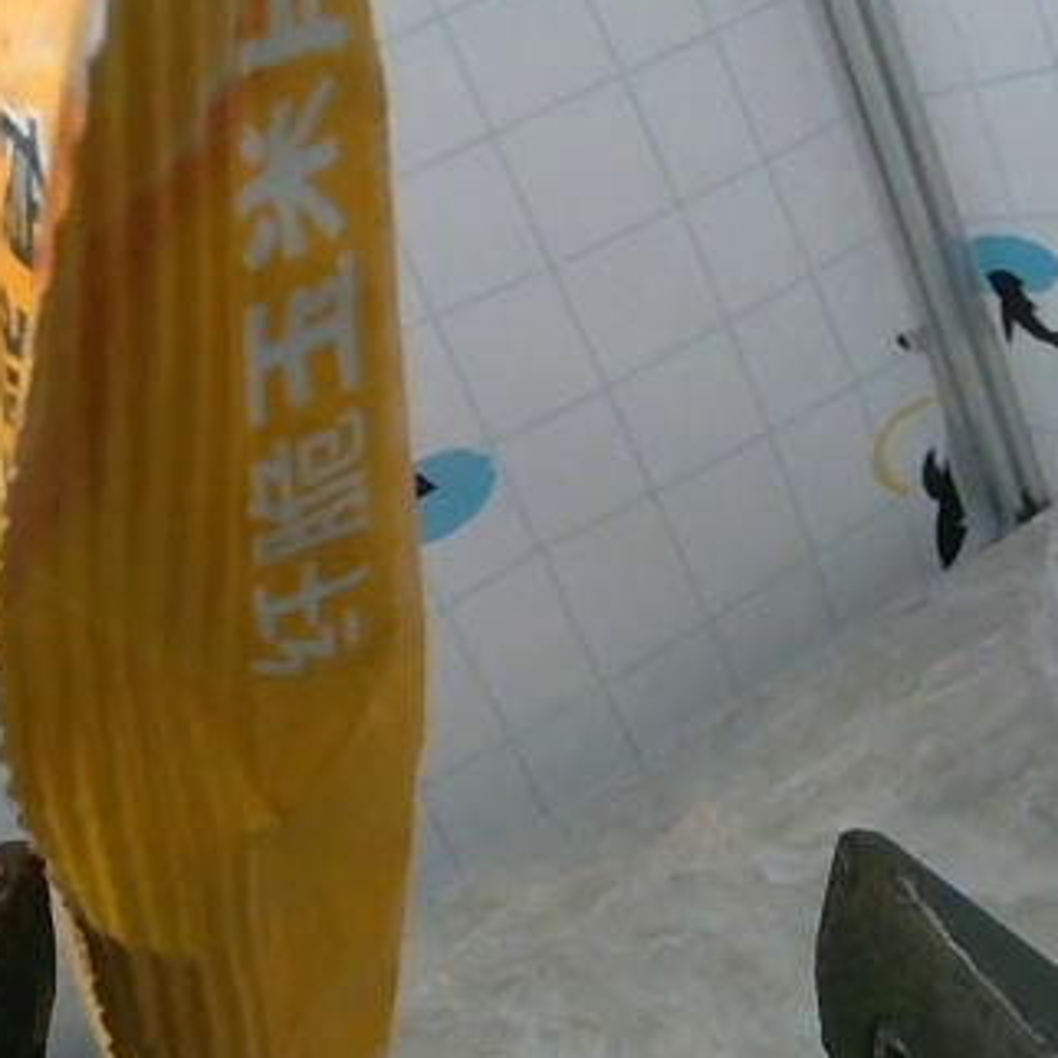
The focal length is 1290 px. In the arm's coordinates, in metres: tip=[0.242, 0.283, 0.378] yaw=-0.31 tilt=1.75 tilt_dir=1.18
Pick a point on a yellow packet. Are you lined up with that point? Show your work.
Yellow packet: at (179, 409)
Spot straight below the gripper: below the picture
Error right in the picture ≈ 0.005 m
Error up in the picture ≈ -0.020 m (measured in the arm's xy plane; from this camera angle, the point appears above the landing spot)
Picture right, in the arm's axes = (cos(yaw), sin(yaw)) = (cos(-0.31), sin(-0.31)) = (0.952, -0.305)
Picture up, in the arm's axes = (-sin(yaw), cos(yaw)) = (0.305, 0.952)
Move = error right × picture right + error up × picture up = 0.005 × (0.952, -0.305) + (-0.020) × (0.305, 0.952) = (-0.001, -0.021) m
Goal = tip + move = (0.242, 0.283) + (-0.001, -0.021) = (0.241, 0.262) m
Distance to move = √((-0.001)² + (-0.021)²) = 0.021 m
Lined up (within 0.02 m)? 0.021 ≥ 0.02, so no
